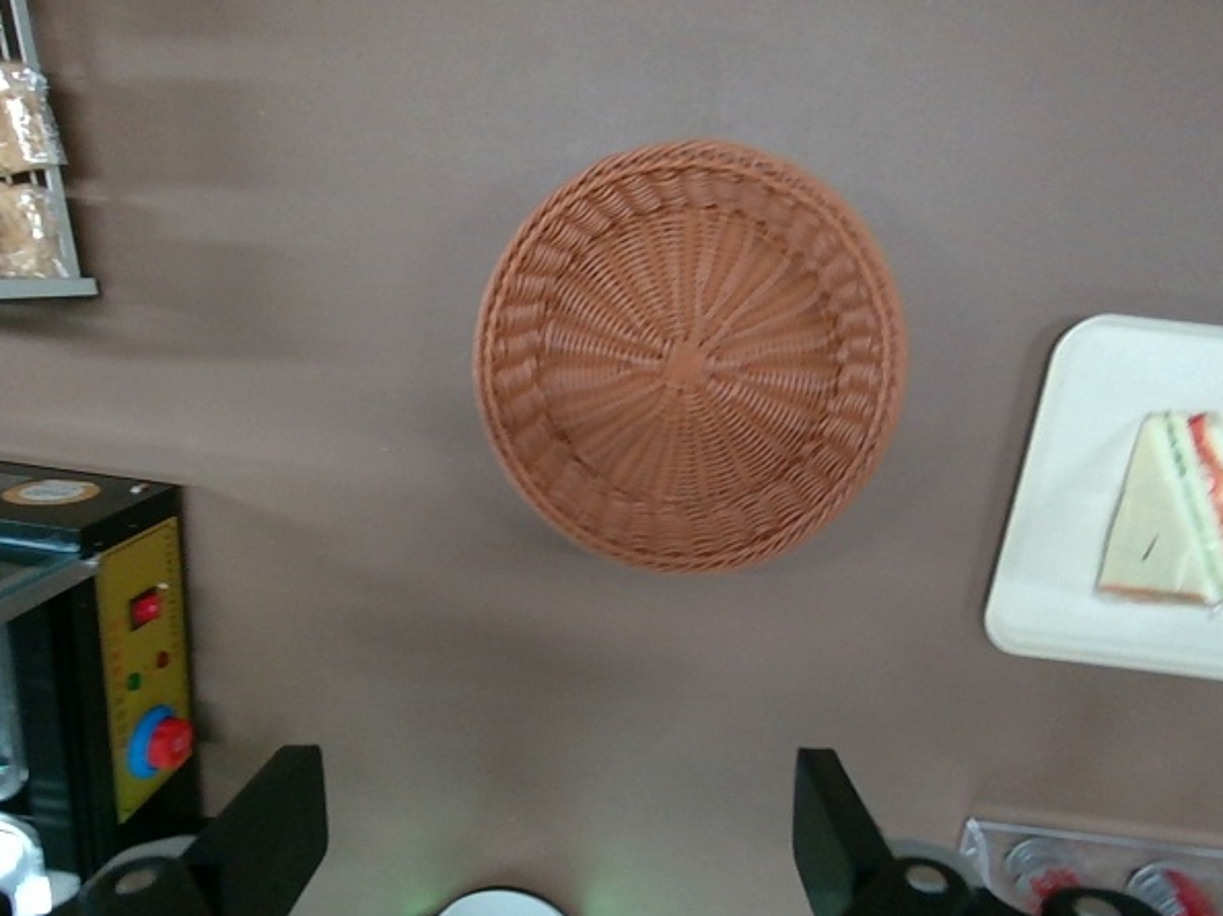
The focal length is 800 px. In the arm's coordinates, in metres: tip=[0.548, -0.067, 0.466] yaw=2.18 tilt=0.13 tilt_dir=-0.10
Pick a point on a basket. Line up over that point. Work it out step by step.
Basket: at (690, 355)
Going straight down, the gripper lands at: (656, 415)
Error right in the image ≈ 0.025 m
Error up in the image ≈ 0.044 m
Image right, in the arm's axes = (cos(yaw), sin(yaw)) = (cos(2.18), sin(2.18)) = (-0.572, 0.820)
Image up, in the arm's axes = (-sin(yaw), cos(yaw)) = (-0.820, -0.572)
Move = error right × image right + error up × image up = 0.025 × (-0.572, 0.820) + 0.044 × (-0.820, -0.572) = (-0.050, -0.005) m
Target = tip + move = (0.548, -0.067) + (-0.050, -0.005) = (0.498, -0.072) m
Length of the move = √((-0.050)² + (-0.005)²) = 0.050 m
Lined up already (within 0.02 m)? 0.050 ≥ 0.02, so no
